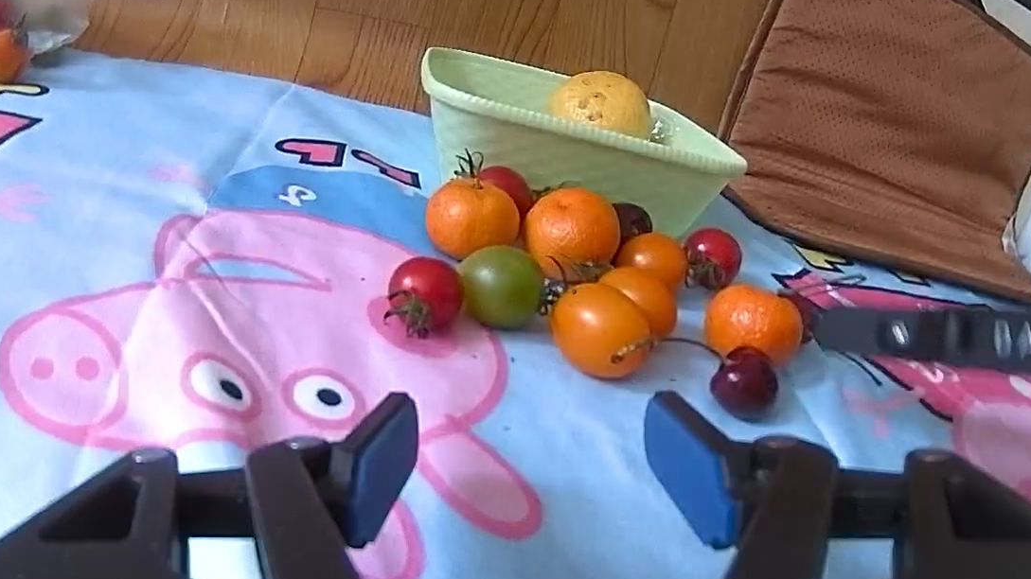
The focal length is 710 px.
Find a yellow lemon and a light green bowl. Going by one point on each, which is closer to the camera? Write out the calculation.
Yellow lemon: at (607, 99), depth ≈ 42.7 cm
Light green bowl: at (486, 104), depth ≈ 30.9 cm
Depths: 30.9 < 42.7
Closer: light green bowl
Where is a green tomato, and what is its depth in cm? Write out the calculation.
Location: (502, 279)
Opposite edges: (495, 246), (511, 328)
Apparent span = √((511 - 495)² + (328 - 246)²) = 84 px
True span ≈ 2.9 cm
Distance = focal length · true span / apparent span = 710 · 2.9 / 84 = 24.5 cm
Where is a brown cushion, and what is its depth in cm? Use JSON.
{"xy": [891, 116], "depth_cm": 56.1}
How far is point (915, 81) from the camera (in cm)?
54.6
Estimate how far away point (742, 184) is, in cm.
53.5
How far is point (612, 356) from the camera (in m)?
0.230
